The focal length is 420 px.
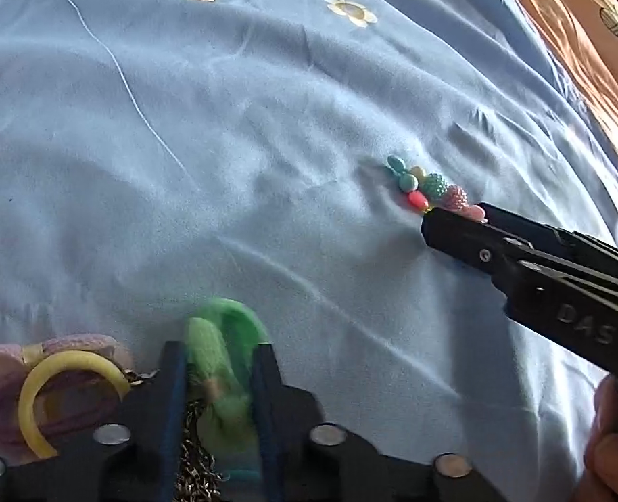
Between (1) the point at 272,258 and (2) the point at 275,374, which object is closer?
(2) the point at 275,374

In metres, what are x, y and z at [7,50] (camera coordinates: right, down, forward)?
(-0.144, -0.103, 0.149)

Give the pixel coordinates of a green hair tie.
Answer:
(224,354)

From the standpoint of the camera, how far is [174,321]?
0.136 metres

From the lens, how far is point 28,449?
3.70 inches

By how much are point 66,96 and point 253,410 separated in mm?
156

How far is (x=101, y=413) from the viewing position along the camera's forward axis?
4.14 inches

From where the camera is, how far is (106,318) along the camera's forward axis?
127 millimetres

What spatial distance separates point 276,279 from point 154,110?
0.095 meters

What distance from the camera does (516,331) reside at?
181 millimetres

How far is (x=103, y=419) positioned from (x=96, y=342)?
0.024 m

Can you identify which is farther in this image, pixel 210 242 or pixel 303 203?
pixel 303 203

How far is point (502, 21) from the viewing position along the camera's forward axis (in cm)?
44.5

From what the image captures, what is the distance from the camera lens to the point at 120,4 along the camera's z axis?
0.190 meters

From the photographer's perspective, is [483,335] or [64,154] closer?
[64,154]

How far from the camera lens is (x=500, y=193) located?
9.55 inches

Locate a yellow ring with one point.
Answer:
[64,401]

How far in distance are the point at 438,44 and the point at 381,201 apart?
8.69 inches

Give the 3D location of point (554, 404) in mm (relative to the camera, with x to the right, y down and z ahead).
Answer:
(127, 74, 173)
